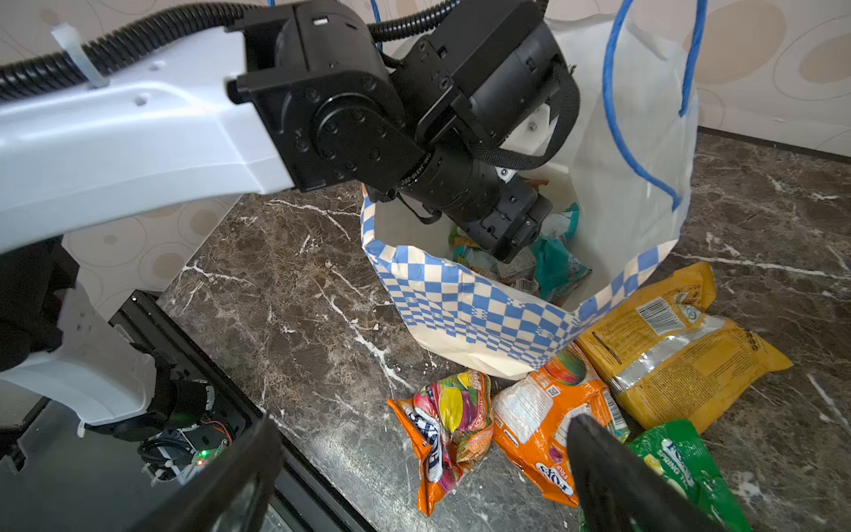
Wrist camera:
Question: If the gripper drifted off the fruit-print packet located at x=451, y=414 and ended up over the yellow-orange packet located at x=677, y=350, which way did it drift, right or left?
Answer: right

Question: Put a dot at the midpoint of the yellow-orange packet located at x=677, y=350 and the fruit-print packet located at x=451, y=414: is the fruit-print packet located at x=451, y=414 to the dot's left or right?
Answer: left

